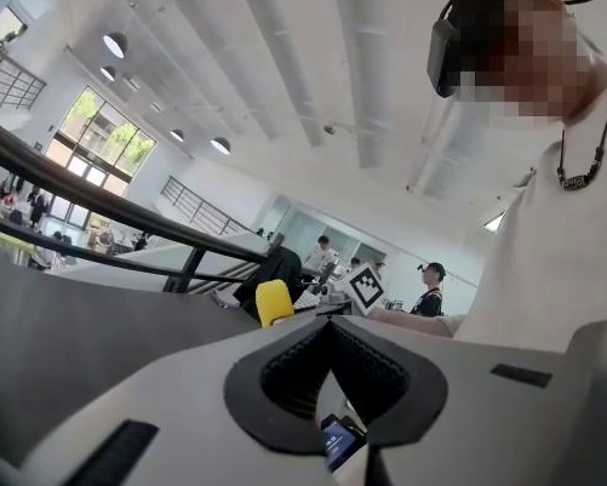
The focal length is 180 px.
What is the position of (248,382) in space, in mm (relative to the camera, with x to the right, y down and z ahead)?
(-19, 46, 53)

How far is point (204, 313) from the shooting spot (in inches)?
27.97

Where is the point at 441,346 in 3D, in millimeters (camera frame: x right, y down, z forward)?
(58, 47, 62)

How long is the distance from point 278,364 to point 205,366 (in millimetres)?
27

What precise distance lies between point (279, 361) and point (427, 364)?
56mm

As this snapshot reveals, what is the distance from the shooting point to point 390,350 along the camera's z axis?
0.07m

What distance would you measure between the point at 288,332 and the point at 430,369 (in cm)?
6.6

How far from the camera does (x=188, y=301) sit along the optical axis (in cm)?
71.6

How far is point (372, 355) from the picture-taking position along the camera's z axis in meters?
0.07

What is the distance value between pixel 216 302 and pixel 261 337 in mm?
911

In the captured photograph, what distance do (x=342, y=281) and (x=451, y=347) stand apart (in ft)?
0.78

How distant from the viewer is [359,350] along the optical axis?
0.08 metres

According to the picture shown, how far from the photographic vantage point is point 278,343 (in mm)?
79

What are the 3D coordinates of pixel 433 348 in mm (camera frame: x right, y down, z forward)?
(53, 47, 62)

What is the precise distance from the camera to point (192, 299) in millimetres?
744

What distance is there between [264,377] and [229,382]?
1.3 cm

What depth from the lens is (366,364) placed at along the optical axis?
0.238ft

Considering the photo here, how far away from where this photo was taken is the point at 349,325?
95 millimetres
